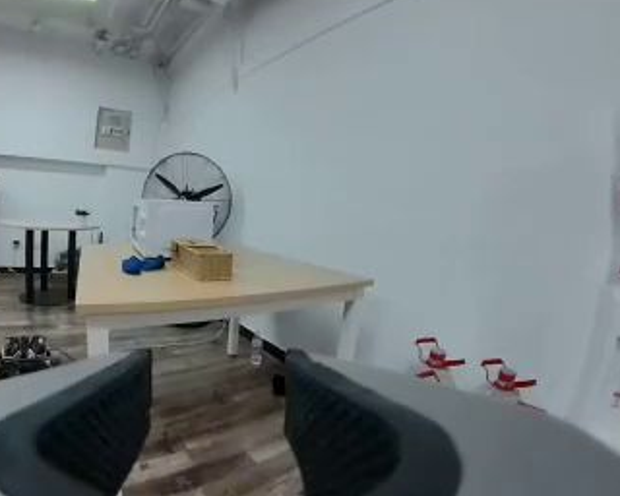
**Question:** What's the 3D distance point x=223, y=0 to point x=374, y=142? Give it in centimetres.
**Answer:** 191.2 centimetres

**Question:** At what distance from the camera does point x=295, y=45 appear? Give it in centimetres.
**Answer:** 173.6 centimetres

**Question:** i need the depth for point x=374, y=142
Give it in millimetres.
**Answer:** 1427 millimetres

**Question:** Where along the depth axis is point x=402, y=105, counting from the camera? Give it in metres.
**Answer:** 1.314 metres

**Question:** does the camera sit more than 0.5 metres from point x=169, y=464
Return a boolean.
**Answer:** True

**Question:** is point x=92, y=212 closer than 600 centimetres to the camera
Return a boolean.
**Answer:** True

